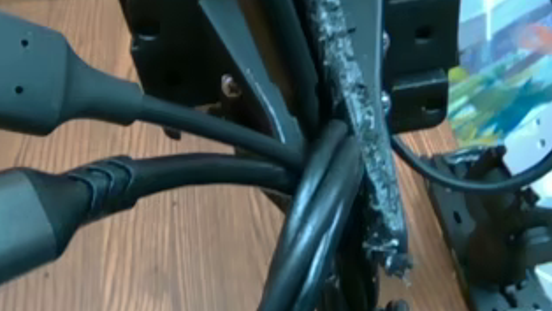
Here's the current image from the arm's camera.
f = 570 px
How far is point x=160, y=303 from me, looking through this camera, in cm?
The estimated depth of point x=160, y=303 from the camera is 58 cm.
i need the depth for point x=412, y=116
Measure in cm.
The range from the camera to point x=412, y=116 is 19 cm.
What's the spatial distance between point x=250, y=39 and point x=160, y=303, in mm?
The distance from point x=250, y=39 to point x=160, y=303 is 482 mm.
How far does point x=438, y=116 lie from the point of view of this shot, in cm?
The camera sees point x=438, y=116 at a depth of 19 cm.
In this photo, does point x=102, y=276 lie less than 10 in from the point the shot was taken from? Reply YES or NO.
NO
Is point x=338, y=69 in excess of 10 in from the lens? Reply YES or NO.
NO
